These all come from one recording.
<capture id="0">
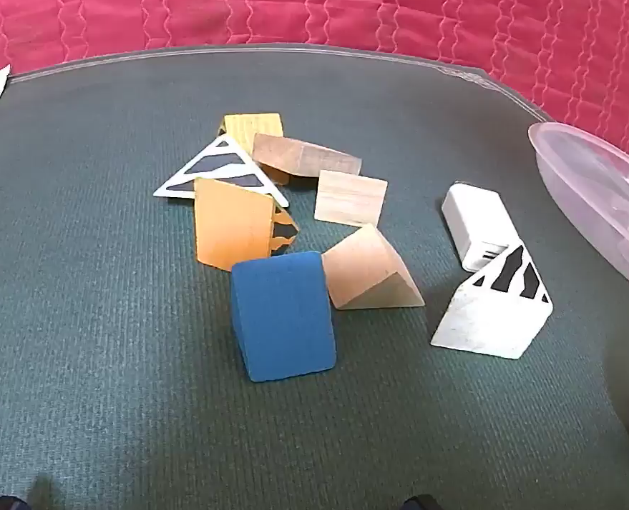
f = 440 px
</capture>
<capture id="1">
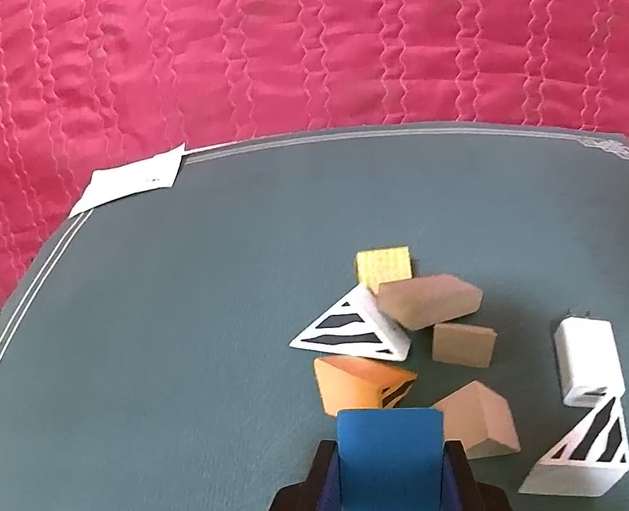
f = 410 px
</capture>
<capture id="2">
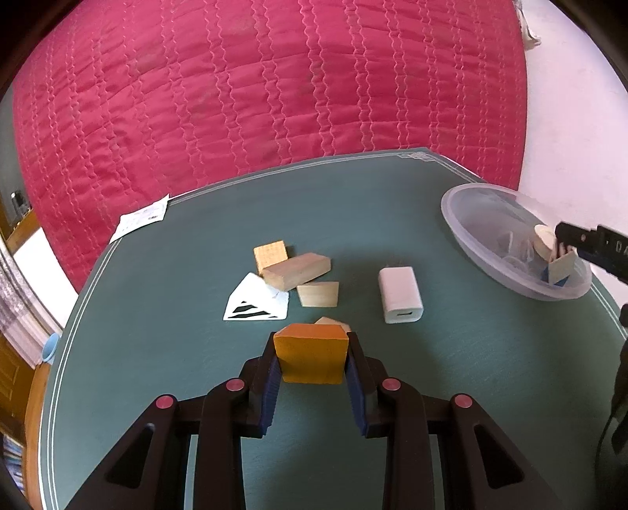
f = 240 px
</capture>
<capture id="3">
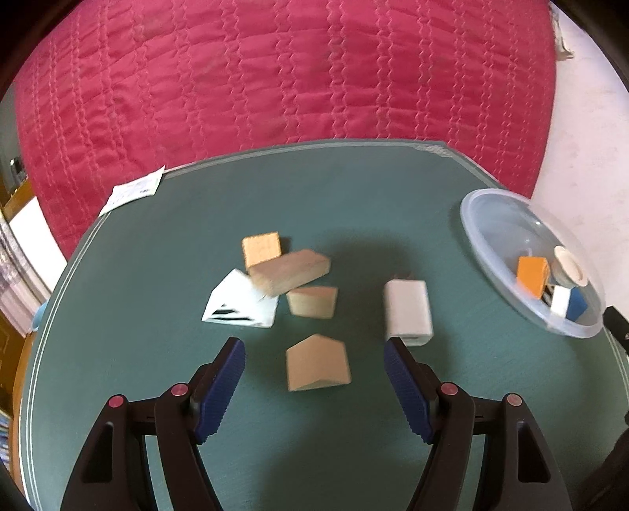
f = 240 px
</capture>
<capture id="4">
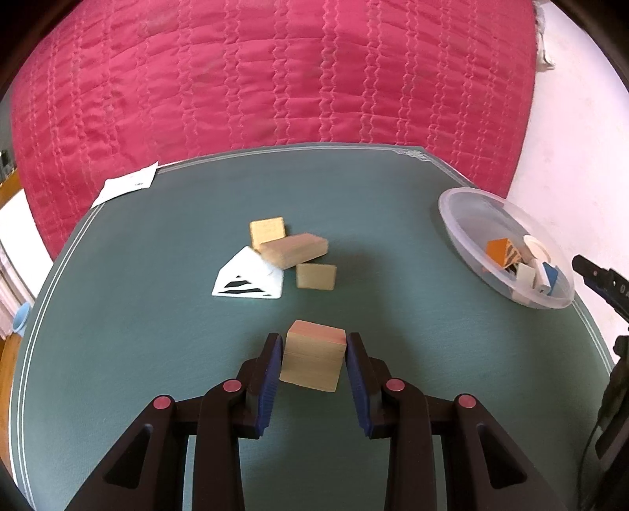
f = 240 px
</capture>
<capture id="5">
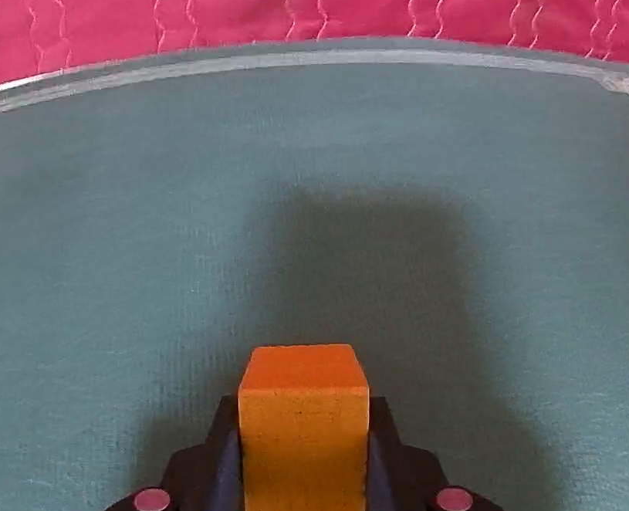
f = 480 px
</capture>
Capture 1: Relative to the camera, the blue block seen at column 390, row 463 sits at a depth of 99 mm.
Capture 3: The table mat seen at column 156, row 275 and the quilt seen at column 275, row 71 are 428 mm apart.
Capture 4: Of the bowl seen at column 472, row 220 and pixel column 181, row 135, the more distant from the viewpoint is pixel column 181, row 135.
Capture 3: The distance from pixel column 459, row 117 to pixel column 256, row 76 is 482 mm.
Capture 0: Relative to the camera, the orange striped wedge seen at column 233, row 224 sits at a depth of 157 mm.
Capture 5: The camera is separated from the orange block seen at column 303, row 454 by 104 mm.
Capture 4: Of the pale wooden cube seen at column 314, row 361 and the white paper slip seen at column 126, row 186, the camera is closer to the pale wooden cube.
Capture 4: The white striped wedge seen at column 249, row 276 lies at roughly 180 mm from the camera.
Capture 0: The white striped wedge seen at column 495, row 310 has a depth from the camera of 146 mm.
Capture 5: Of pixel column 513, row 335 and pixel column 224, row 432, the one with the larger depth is pixel column 513, row 335.
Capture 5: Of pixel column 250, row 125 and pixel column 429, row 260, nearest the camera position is pixel column 429, row 260.
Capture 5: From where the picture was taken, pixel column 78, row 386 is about 136 mm away.
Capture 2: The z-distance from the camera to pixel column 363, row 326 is 188 mm.
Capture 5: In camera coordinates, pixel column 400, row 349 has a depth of 152 mm.
